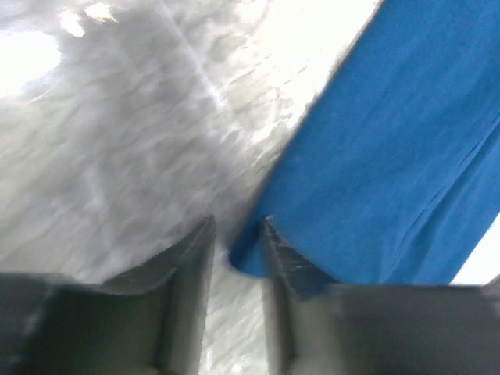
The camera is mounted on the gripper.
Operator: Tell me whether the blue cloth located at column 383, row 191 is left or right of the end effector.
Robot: right
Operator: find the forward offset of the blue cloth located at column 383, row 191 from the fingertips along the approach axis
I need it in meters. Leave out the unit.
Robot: 0.036
